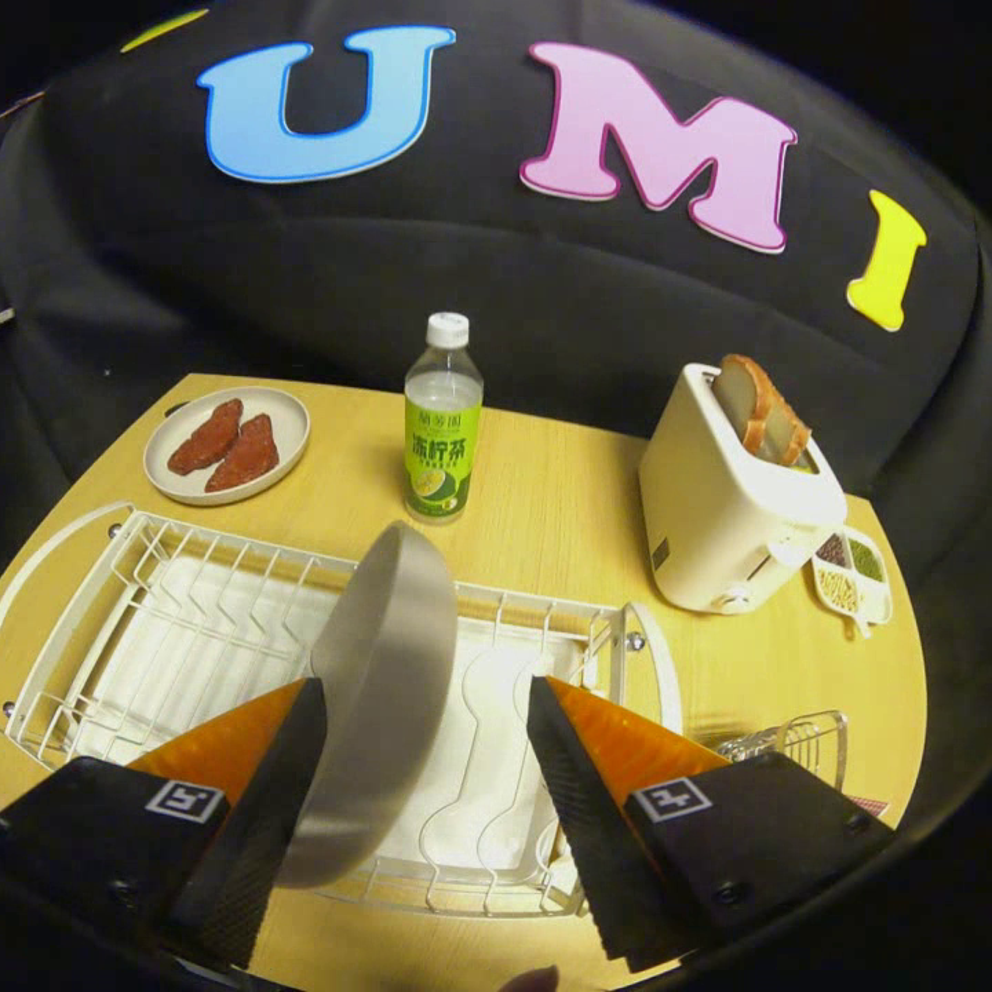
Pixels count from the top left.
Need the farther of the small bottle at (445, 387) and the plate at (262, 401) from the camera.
The plate is the more distant one.
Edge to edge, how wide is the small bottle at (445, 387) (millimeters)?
Somewhere near 54 millimeters.
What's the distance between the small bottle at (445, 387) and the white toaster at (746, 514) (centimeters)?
About 24 centimeters, straight-line.
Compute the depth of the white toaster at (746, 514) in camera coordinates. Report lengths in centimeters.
The white toaster at (746, 514) sits about 26 centimeters away.
